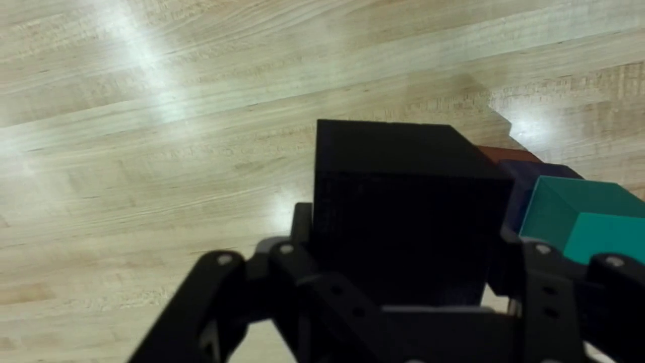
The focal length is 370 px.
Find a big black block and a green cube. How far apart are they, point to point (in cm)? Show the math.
Big black block: at (413, 190), depth: about 12.2 cm
Green cube: at (585, 215), depth: about 17.3 cm
Difference across the image: about 9.4 cm
Depth difference = 17.3 - 12.2 = 5.1 cm
Straight-line distance = sqrt(difference across the image^2 + depth difference^2) = sqrt(9.4^2 + 5.1^2) = 10.7 cm
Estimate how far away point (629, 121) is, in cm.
29.7
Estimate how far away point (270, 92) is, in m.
0.318
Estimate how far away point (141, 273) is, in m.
0.427
